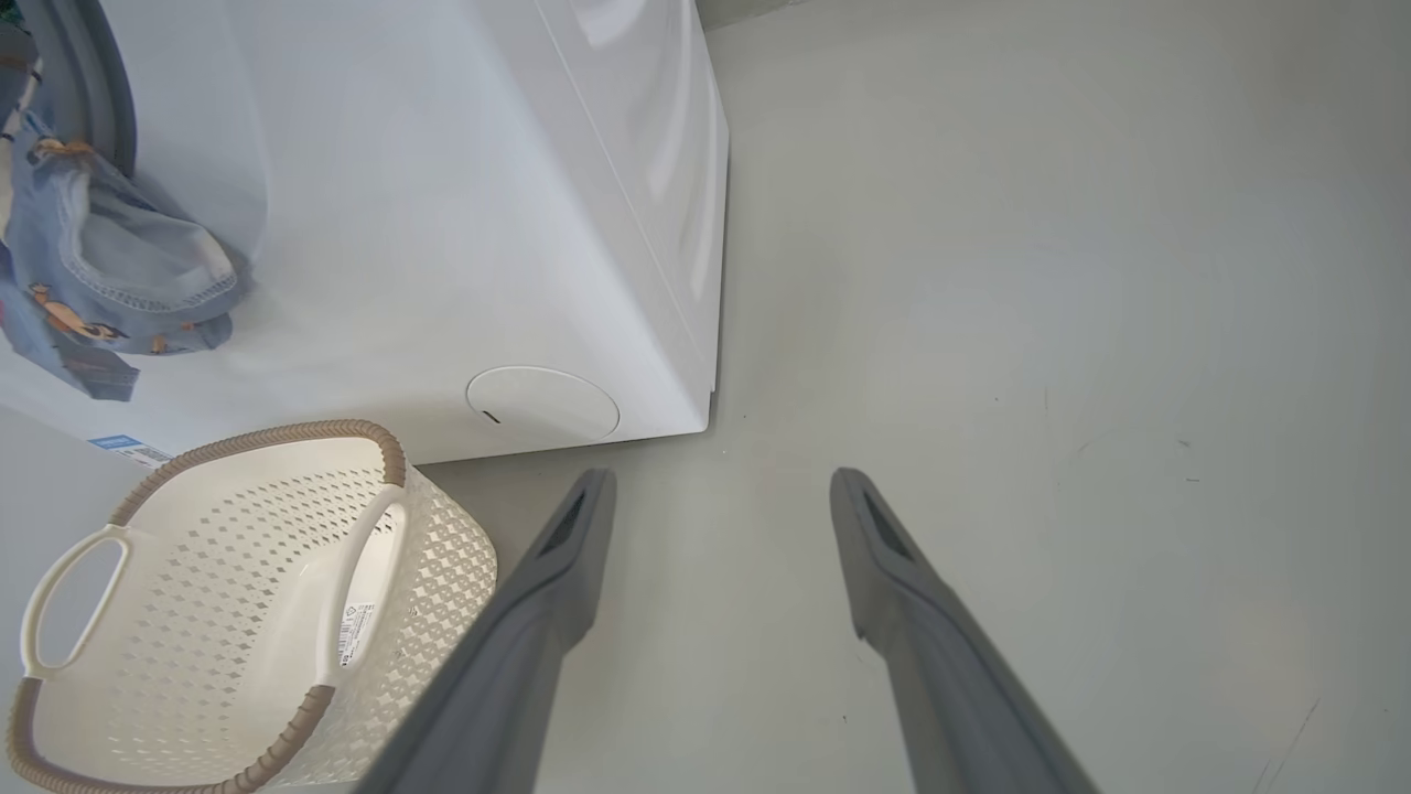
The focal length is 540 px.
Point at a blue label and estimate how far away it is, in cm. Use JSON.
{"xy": [126, 447], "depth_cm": 45.7}
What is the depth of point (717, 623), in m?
0.34
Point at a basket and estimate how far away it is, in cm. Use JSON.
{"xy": [221, 596], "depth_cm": 42.4}
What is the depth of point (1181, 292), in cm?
36.4
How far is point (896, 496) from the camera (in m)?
0.35
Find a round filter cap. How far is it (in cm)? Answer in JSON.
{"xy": [541, 403], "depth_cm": 37.7}
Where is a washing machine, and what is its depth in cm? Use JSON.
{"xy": [441, 221], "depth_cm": 24.3}
